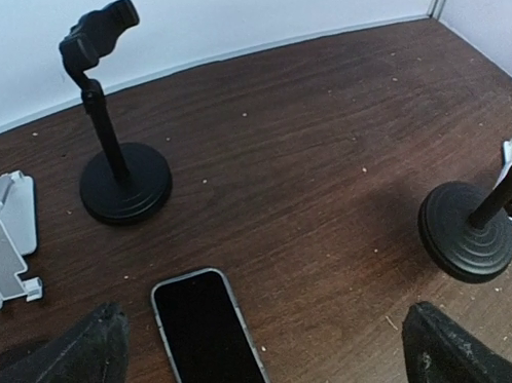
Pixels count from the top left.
Q1. Turning the photo 90 degrees so its left edge becomes the bottom, would the phone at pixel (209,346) be below or above the gripper?
A1. Below

Q2. If you covered the left half of this photo with your hand, would most of the black stand at pixel (126,178) still be visible?
A2. No

Q3. When listing objects in order starting from the image's left edge, does the phone come after or before the gripper?
A3. Before

